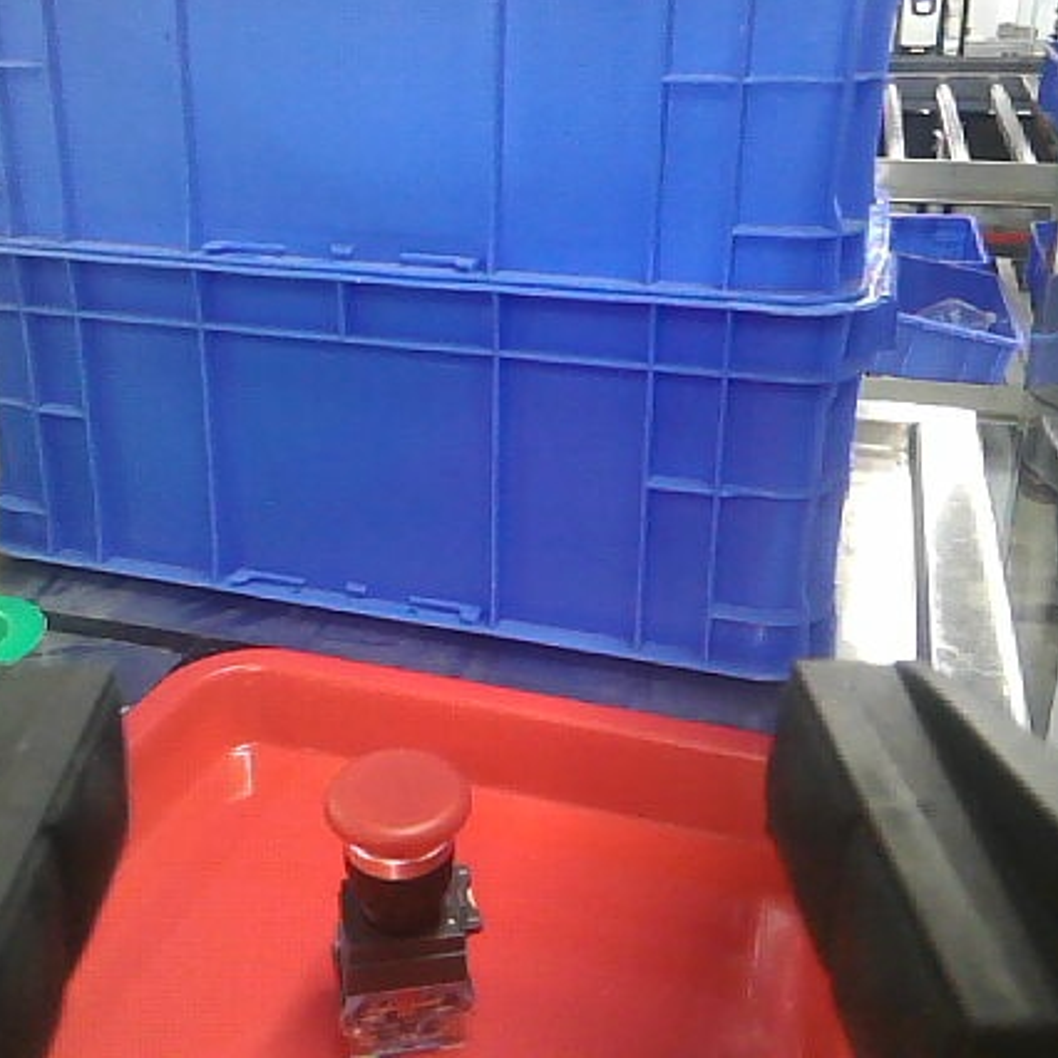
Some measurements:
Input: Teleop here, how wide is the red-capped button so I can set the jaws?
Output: For the red-capped button, the width is 1.5 inches.
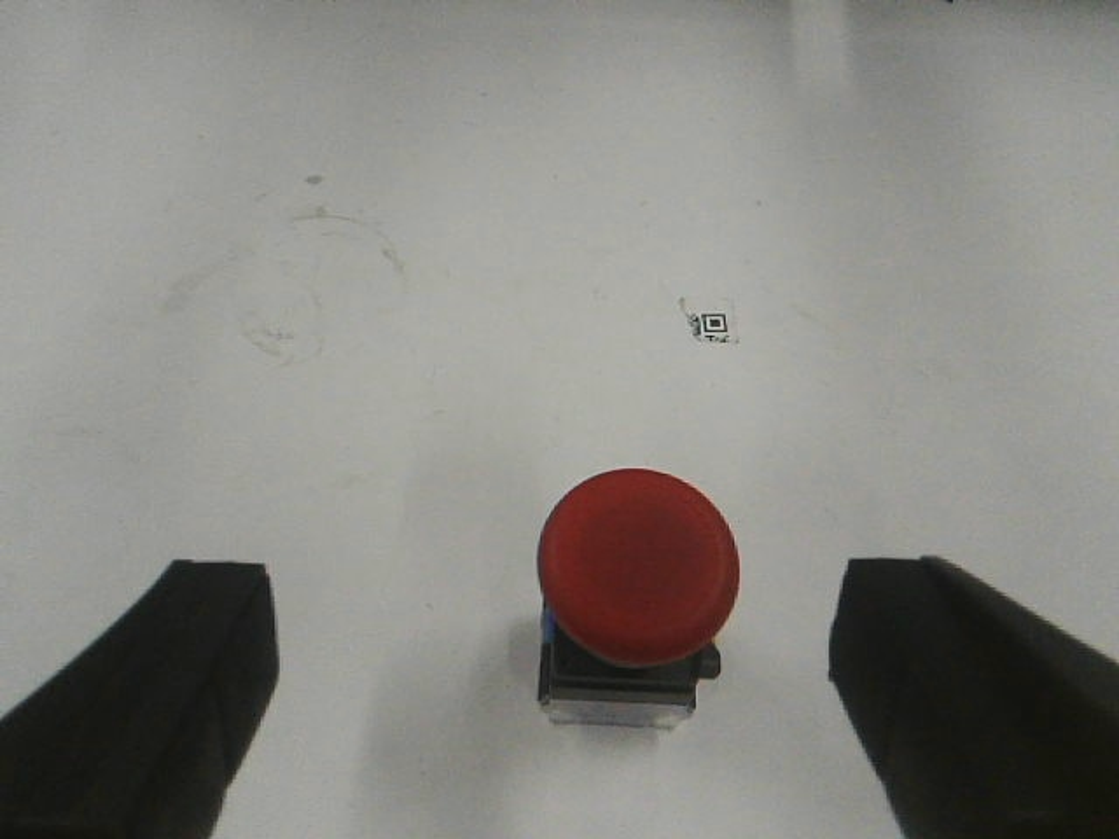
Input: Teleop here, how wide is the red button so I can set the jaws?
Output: For the red button, the width is 1.5 inches.
